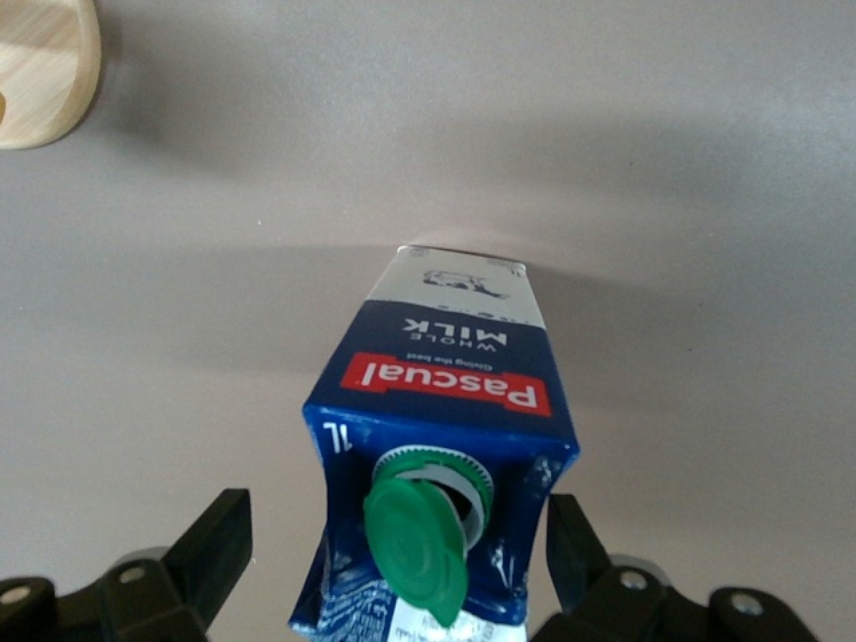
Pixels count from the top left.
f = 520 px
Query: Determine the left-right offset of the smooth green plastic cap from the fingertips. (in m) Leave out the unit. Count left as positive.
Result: -0.007
